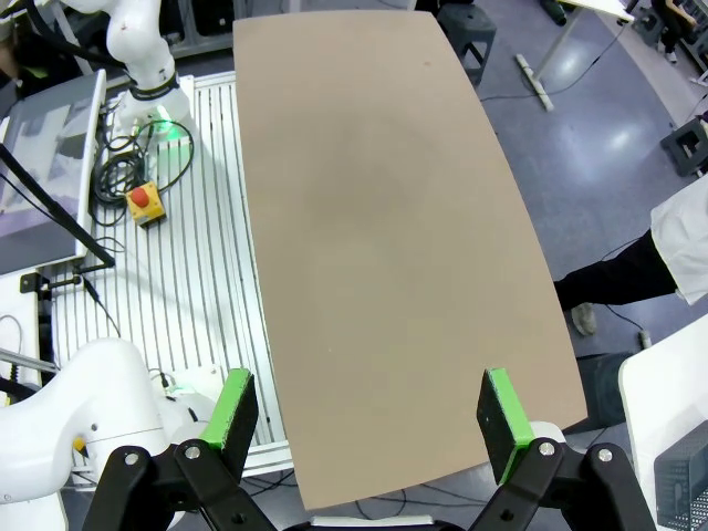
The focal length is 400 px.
How much more distant than pixel [395, 449] is pixel [440, 149]? In inches, please. Reply in plain English.
Answer:
By about 8.4 inches.
distance from camera to pixel [534, 74]? In inches, please. Reply in plain English.
Answer:
That's 86.3 inches.
From where this photo was taken, how far away is pixel [196, 298]? In inches, please. Reply in plain English.
Answer:
Depth: 32.7 inches.
please estimate depth for pixel [334, 467]
In inches, please. Reply in plain English.
Answer:
It's about 24.8 inches away.
I need to know which is nearer the camera, pixel [614, 388] or pixel [31, 247]. Reply in plain English.
Answer:
pixel [31, 247]
